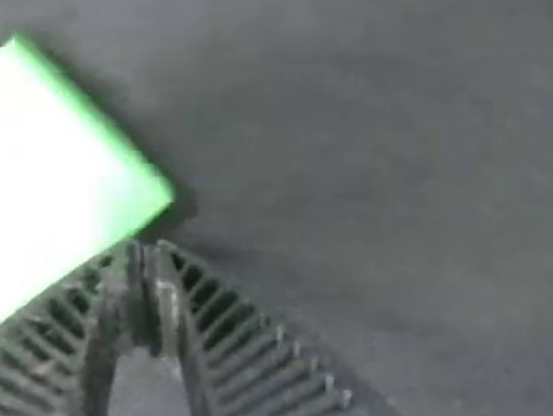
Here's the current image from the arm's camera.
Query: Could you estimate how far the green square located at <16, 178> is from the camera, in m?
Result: It's 0.114 m away.
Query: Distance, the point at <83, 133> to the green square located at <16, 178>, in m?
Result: Roughly 0.013 m in a straight line.
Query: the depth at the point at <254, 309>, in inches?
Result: 4.1 in from the camera.
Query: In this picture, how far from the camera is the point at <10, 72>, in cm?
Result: The depth is 10.9 cm.
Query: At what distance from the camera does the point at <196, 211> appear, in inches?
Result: It's roughly 4.9 in from the lens.
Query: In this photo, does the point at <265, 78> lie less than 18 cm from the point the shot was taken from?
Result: yes
